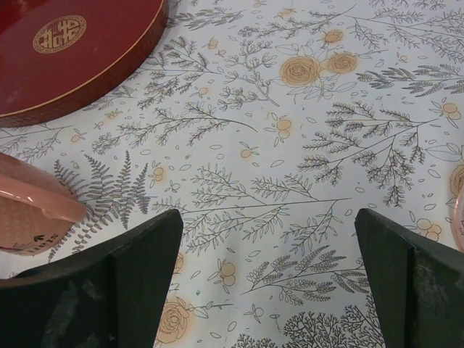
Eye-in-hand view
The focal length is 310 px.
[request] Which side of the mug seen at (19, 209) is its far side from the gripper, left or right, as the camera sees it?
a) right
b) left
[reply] b
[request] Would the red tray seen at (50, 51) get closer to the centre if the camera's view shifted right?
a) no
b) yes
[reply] a
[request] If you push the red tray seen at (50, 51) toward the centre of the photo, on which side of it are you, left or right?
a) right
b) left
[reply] b
